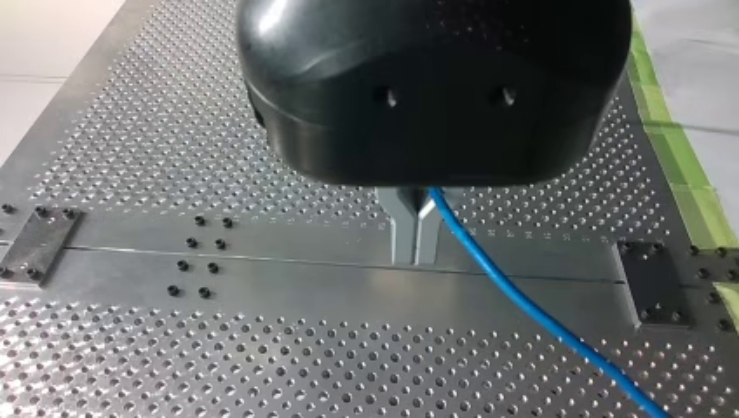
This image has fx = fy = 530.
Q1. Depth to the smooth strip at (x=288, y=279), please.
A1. 529 millimetres

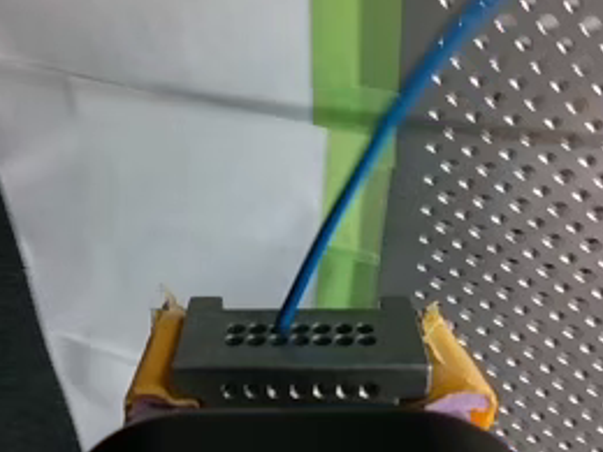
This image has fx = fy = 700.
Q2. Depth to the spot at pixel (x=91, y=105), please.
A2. 467 millimetres

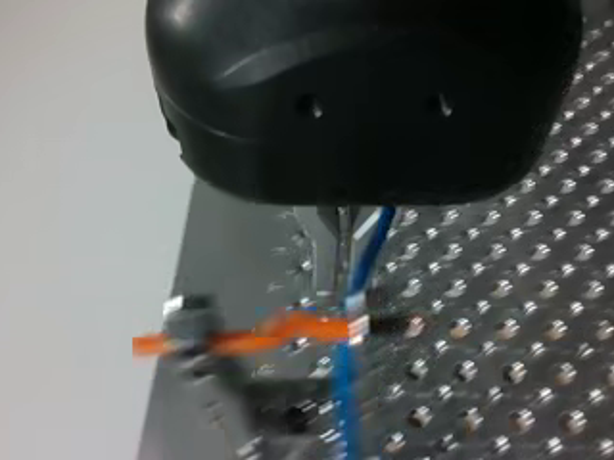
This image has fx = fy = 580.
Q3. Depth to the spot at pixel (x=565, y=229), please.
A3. 284 millimetres

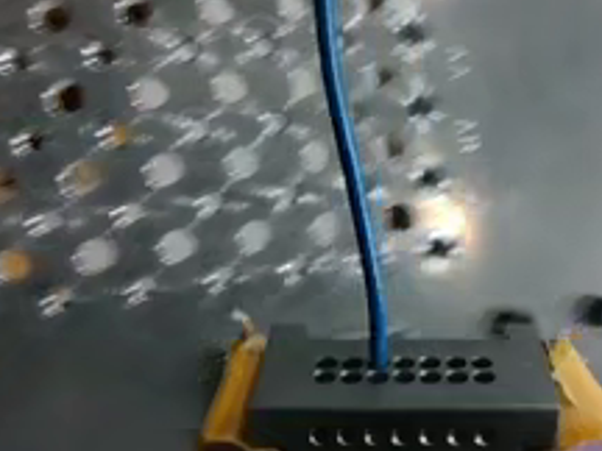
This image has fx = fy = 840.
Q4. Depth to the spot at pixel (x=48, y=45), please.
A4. 215 millimetres

